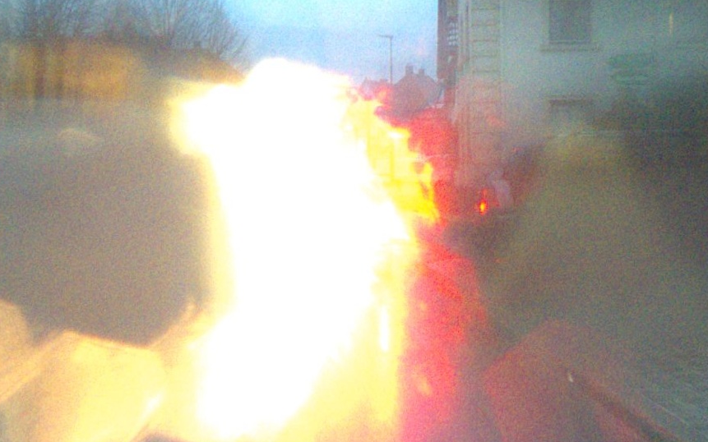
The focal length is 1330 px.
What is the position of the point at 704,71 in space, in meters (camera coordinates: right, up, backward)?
(8.99, 3.64, -33.73)

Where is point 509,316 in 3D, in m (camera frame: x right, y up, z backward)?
(1.66, -0.98, -14.23)

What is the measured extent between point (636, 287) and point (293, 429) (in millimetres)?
7612

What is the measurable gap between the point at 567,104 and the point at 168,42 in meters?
34.0

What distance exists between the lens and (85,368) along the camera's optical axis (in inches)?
1179

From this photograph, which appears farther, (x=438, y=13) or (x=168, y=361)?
(x=438, y=13)

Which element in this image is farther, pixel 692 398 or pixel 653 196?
pixel 653 196

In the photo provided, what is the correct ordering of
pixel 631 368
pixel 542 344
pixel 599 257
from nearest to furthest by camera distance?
pixel 631 368
pixel 542 344
pixel 599 257

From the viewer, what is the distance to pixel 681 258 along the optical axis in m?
14.6

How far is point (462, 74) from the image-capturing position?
1569 inches

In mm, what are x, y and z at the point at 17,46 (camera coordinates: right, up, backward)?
(-7390, 3661, -29368)

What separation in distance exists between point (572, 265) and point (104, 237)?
57.6 ft

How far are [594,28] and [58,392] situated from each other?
15.8m

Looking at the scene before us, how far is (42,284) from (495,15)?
13.0 m

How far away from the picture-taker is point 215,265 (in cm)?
4301

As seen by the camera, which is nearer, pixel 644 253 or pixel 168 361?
pixel 168 361

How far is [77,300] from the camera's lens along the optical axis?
29.8 meters

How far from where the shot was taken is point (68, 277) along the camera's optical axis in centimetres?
3004

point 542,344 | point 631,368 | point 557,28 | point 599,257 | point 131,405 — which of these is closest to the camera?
point 131,405

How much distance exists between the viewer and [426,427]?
26.8ft

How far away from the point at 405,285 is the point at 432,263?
1.79ft

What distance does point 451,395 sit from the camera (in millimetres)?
9161

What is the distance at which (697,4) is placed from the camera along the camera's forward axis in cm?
3399
